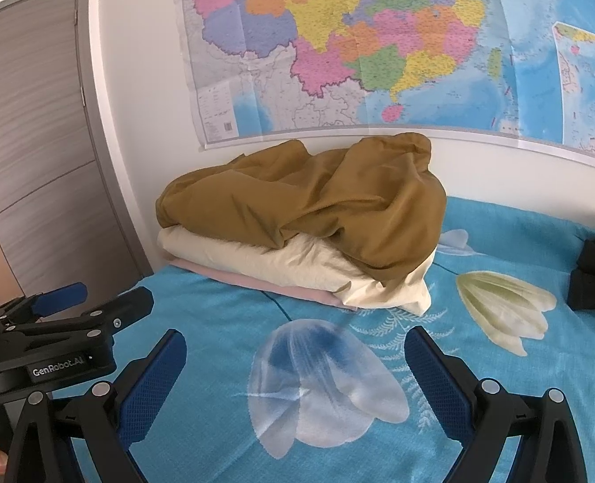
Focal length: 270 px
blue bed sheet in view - 1
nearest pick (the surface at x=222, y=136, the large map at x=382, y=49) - The large map at x=382, y=49
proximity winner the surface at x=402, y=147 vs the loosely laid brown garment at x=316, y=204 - The loosely laid brown garment at x=316, y=204
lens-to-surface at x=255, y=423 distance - 16.3 cm
